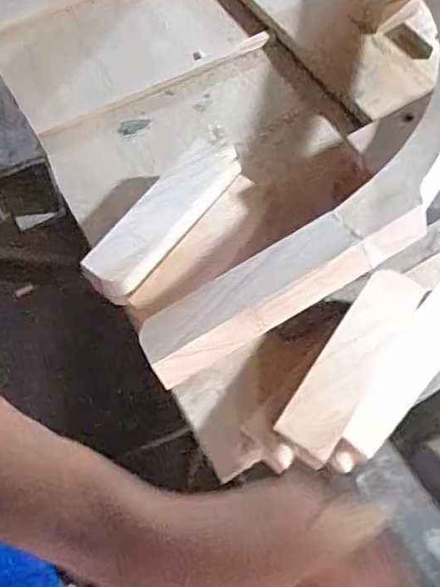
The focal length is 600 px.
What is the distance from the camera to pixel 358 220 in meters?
0.455

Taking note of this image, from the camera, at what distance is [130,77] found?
69.6 cm

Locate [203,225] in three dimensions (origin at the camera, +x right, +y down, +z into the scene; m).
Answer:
(-0.017, -0.067, 0.580)

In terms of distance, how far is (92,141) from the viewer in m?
0.655

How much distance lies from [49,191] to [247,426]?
11.24 inches

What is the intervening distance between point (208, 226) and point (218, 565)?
348 millimetres

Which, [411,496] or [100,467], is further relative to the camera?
[411,496]

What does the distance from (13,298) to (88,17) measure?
0.405 metres

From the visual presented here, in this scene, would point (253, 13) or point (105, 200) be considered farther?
point (253, 13)

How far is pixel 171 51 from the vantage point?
28.23 inches

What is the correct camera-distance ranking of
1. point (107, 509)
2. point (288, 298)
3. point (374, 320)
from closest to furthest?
point (107, 509), point (288, 298), point (374, 320)

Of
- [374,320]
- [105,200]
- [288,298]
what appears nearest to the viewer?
[288,298]

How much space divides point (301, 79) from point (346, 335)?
1.130ft

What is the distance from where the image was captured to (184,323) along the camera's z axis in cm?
44.7

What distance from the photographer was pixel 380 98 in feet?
2.194

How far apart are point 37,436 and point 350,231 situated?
0.262 m

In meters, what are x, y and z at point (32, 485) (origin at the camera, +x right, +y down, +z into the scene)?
(-0.097, 0.097, 0.312)

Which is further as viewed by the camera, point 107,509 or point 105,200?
point 105,200

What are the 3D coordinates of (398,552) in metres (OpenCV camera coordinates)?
(0.141, 0.205, 0.531)

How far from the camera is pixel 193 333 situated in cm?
43.8

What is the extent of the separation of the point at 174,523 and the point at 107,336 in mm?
311

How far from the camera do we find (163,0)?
75.2 centimetres

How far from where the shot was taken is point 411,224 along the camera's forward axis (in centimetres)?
45.9
